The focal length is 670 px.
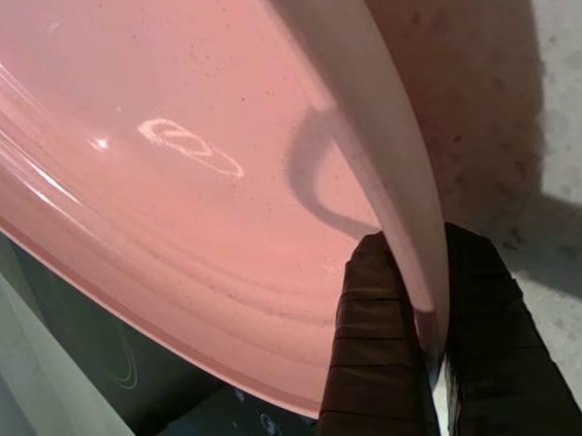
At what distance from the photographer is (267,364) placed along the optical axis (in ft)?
0.651

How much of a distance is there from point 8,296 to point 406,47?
0.657 m

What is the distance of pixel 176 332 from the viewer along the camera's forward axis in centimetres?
22.0

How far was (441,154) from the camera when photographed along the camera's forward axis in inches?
4.76

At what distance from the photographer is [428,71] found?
0.375 feet

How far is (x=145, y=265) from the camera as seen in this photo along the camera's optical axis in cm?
22.4

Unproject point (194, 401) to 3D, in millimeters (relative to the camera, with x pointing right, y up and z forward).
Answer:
(-45, -85, 314)

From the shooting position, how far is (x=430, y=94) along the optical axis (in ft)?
0.381

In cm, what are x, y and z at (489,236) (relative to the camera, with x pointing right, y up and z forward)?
(3.6, -0.3, 12.1)

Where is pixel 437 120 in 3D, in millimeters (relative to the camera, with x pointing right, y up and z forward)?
(25, 17, 118)

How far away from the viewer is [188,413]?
12.98 inches

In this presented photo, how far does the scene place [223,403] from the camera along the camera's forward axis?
276 millimetres

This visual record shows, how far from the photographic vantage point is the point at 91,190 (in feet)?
0.737
